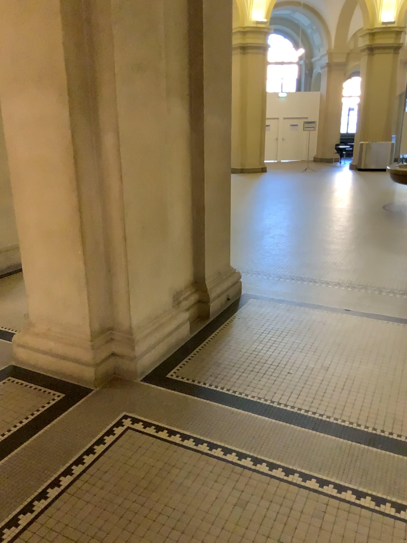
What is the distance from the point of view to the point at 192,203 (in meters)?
3.67

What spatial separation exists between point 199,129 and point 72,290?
1627mm

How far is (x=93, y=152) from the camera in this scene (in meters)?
2.59

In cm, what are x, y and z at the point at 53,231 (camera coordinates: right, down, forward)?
(-92, -21, 276)

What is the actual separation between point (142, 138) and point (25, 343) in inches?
62.0

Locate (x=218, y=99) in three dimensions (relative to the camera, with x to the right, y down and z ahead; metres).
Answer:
(0.12, -1.30, 3.53)

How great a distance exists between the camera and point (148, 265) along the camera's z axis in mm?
3035

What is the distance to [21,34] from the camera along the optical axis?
244 cm

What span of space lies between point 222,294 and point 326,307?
932 millimetres

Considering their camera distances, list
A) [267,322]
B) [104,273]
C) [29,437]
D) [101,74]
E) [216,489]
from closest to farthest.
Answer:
[216,489], [29,437], [101,74], [104,273], [267,322]

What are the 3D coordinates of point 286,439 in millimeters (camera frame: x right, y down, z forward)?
(428, 888, 2299)

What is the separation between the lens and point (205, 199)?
3.69 meters

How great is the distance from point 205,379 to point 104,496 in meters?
1.05

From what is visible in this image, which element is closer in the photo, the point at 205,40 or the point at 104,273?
the point at 104,273

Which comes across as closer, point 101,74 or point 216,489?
point 216,489

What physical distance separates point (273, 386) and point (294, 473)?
0.73 metres

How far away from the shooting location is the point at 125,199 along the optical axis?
2.73 meters

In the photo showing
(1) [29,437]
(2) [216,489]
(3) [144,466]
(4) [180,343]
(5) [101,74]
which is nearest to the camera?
(2) [216,489]

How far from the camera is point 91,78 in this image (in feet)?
8.12

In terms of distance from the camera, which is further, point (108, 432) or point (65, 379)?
point (65, 379)

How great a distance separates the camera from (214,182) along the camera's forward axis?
3.71 metres

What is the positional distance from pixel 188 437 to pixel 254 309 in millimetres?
1783

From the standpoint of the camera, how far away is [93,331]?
9.23ft
